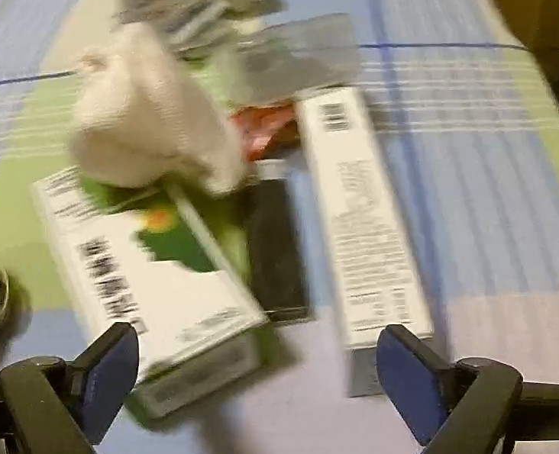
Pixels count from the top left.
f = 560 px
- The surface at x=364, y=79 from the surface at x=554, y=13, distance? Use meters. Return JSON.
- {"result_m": 0.680}
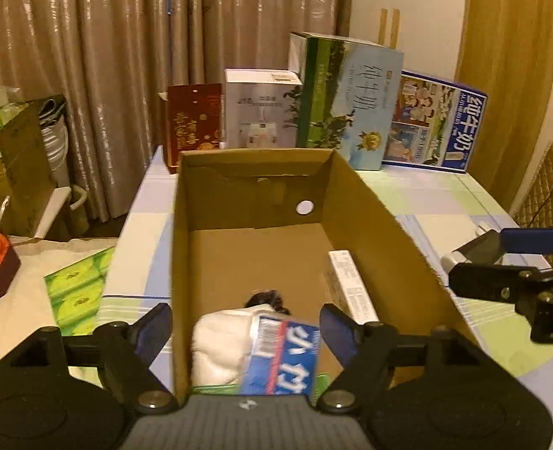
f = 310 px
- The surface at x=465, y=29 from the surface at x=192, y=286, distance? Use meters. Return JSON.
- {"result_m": 0.867}
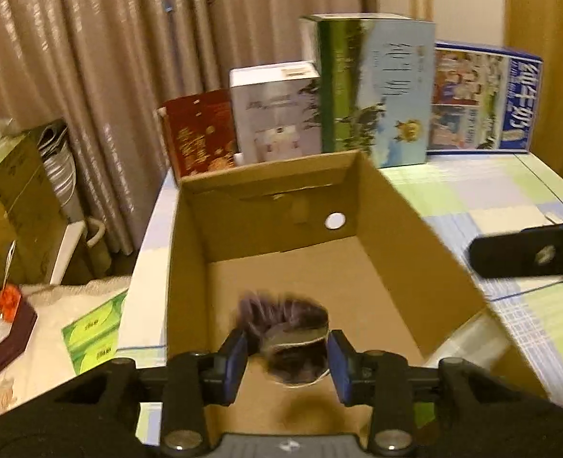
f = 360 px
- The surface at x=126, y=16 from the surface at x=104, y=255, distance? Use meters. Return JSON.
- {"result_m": 1.038}
